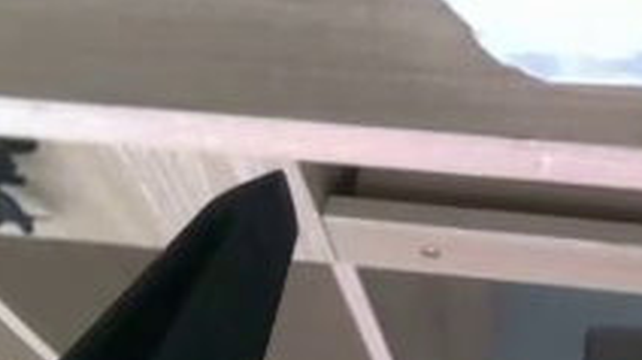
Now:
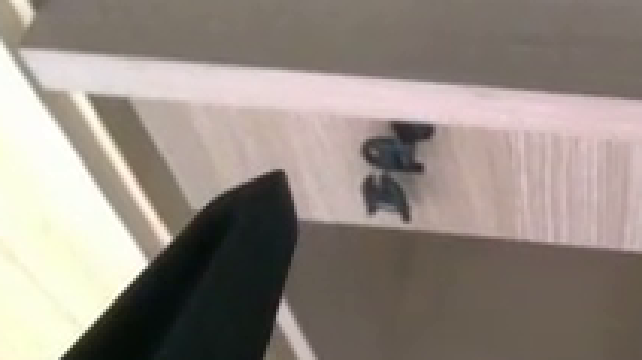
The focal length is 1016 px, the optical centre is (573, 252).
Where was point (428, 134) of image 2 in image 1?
[31, 148]
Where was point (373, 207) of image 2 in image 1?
out of view
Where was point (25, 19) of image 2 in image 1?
out of view
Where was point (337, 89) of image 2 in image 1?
out of view
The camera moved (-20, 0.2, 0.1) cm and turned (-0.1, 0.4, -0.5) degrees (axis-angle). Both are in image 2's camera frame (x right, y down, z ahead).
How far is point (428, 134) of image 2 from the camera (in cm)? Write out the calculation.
In image 1: (31, 148)
Lens distortion: small
Corrected for the turn = (31, 148) rotated by (0.1, -0.4, 0.5) degrees = (23, 141)
Disparity in x = 23 - 428 = -405 px
Pixels from centre = 23 - 573 = -550 px
Depth = (focal length * move right - pixels from centre * move ahead) / disparity = (1016 * (-20) - (-550) * 0.1) / (-405) = (-20320 - (-55)) / (-405) = -20265 / (-405) = 50.0 cm
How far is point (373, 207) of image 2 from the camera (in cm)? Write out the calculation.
In image 1: out of view, so can't triangulate
Depth by eye ~ 51.9 cm
